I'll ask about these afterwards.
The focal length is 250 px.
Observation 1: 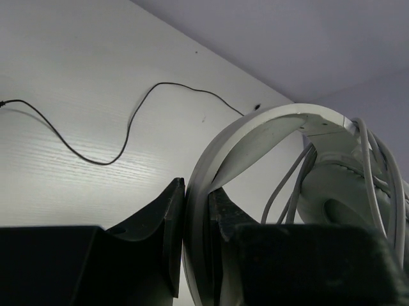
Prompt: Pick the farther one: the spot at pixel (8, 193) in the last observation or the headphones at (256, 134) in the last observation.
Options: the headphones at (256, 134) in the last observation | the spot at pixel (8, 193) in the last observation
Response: the spot at pixel (8, 193) in the last observation

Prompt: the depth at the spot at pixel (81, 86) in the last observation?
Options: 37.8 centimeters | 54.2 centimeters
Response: 37.8 centimeters

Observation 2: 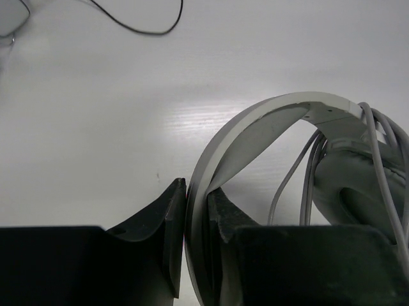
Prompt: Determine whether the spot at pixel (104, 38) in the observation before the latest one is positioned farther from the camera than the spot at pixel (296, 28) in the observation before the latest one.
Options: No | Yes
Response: No

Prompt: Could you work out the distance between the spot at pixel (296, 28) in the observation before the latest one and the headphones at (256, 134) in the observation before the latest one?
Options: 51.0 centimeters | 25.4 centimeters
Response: 51.0 centimeters

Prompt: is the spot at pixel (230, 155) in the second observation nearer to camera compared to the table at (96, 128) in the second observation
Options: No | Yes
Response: Yes

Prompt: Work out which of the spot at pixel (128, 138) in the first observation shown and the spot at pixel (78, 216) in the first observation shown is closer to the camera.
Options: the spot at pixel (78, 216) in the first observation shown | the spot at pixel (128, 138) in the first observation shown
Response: the spot at pixel (78, 216) in the first observation shown

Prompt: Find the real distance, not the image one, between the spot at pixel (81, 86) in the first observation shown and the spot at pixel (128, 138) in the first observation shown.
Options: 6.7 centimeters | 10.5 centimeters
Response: 10.5 centimeters

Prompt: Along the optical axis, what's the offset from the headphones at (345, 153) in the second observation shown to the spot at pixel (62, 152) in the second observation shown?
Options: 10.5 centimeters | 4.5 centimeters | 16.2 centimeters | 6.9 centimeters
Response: 10.5 centimeters

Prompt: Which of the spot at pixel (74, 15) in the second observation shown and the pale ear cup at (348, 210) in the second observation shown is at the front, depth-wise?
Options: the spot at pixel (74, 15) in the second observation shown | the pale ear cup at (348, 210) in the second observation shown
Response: the pale ear cup at (348, 210) in the second observation shown

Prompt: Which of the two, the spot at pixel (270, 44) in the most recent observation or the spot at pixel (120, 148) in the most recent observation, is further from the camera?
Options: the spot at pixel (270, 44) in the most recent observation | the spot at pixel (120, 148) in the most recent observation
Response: the spot at pixel (270, 44) in the most recent observation

